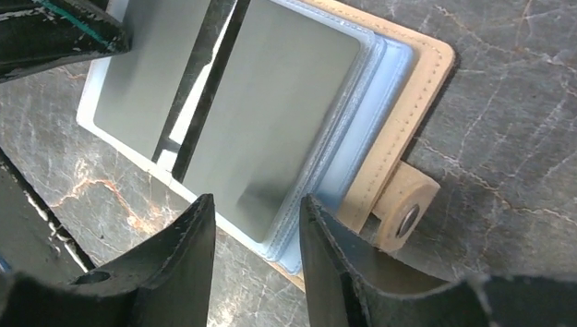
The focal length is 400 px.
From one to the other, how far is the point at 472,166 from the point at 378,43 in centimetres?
5.1

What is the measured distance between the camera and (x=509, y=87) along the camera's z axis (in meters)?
0.126

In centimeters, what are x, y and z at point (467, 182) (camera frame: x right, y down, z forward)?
(5.8, 0.6, 13.4)

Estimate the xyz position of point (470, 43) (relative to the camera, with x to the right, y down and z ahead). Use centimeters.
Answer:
(5.8, -3.8, 13.0)

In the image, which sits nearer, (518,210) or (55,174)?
(518,210)

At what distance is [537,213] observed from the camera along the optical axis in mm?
125

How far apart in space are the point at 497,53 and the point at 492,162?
0.034 meters

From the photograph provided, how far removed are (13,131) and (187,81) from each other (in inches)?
6.51

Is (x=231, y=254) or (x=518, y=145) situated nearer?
(x=518, y=145)

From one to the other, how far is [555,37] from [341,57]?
0.208 ft

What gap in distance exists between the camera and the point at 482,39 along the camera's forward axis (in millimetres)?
129

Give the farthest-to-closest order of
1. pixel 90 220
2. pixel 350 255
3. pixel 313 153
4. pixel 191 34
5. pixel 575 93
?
pixel 90 220 > pixel 191 34 > pixel 313 153 > pixel 575 93 > pixel 350 255

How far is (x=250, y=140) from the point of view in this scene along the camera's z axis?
162mm

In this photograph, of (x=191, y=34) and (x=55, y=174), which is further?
(x=55, y=174)

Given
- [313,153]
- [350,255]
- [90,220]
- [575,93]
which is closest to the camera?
[350,255]

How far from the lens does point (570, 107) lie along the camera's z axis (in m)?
0.120

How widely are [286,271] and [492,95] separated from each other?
0.097m

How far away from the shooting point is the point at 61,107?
0.230m

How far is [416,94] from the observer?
5.38 inches

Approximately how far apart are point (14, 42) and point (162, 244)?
0.120 metres

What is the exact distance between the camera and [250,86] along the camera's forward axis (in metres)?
0.161

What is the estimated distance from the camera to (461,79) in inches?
5.20

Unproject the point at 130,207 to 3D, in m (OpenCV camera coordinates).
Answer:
(-0.084, 0.023, 0.208)
